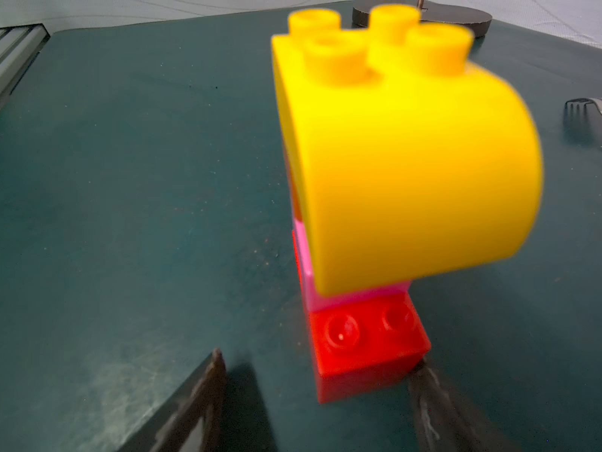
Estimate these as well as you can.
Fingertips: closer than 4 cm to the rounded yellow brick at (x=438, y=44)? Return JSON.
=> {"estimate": false}
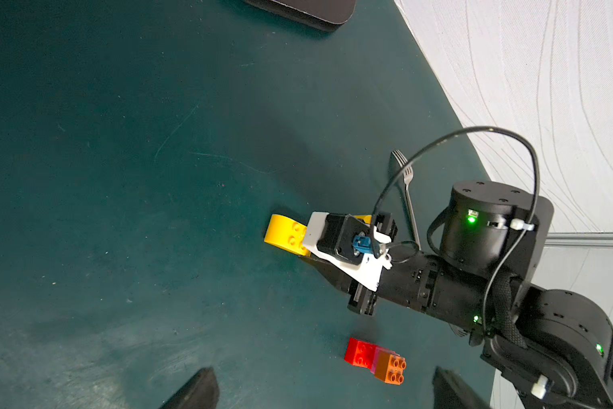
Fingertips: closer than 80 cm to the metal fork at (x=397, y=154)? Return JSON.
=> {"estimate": true}
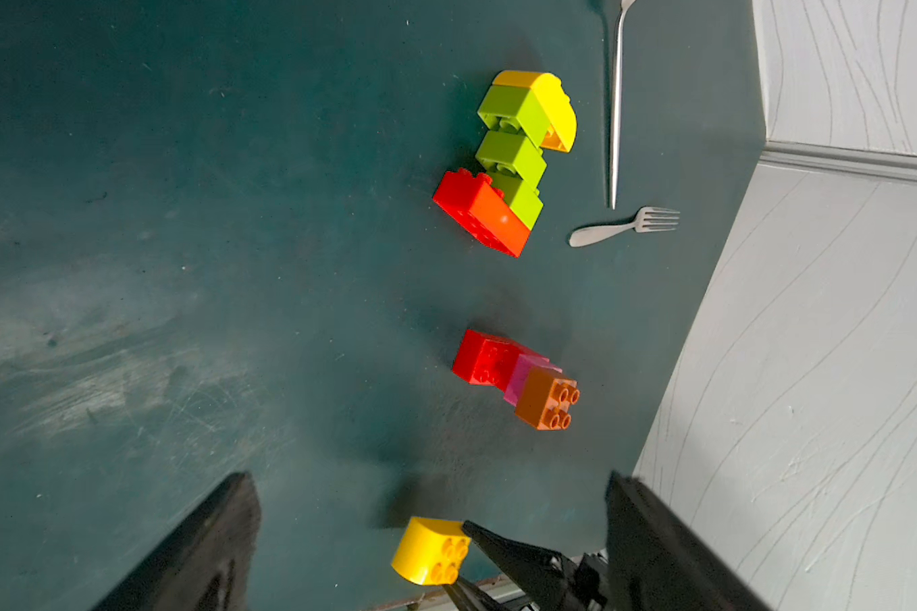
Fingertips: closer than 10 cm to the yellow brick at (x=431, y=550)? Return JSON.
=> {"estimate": false}
